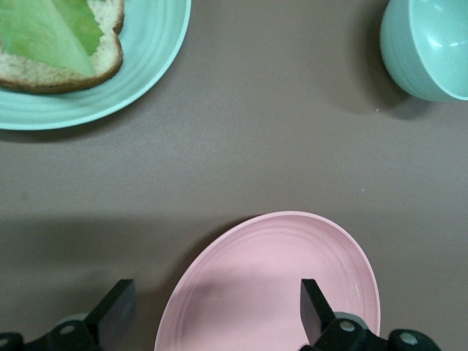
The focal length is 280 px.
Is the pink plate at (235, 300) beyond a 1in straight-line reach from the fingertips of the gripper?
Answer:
Yes.
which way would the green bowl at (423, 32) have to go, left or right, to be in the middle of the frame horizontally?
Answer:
left
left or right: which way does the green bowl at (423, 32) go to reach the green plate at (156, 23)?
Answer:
left
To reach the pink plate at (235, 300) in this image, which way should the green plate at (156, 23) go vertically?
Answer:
down
